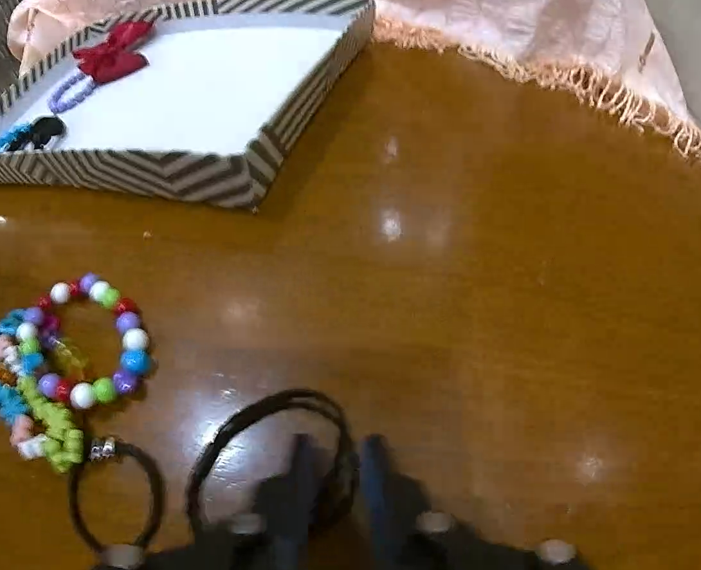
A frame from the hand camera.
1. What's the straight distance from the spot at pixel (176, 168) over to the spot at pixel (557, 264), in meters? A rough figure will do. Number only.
0.18
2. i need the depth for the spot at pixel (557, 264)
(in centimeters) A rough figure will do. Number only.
17
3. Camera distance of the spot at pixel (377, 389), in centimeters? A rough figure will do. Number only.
14
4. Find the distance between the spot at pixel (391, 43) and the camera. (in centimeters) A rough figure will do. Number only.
29
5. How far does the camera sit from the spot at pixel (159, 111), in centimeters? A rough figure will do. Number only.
23
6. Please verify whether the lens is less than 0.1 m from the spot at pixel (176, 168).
no
